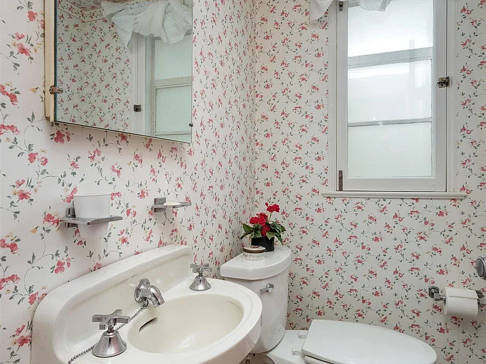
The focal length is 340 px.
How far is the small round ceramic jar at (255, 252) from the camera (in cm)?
154.4
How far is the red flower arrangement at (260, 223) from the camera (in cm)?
168.0
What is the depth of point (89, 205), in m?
0.77
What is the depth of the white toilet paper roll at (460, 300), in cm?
159.5
